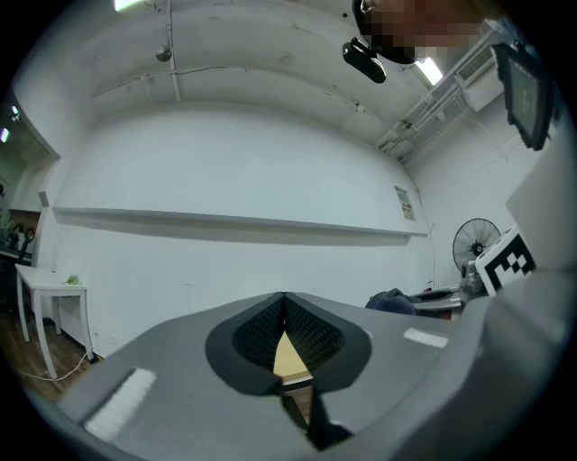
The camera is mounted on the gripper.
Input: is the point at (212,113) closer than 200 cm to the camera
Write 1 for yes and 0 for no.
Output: 1
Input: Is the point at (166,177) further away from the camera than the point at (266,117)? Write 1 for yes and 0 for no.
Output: 0
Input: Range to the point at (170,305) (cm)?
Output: 73.0 cm.
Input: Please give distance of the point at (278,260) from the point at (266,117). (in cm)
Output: 165.2 cm.
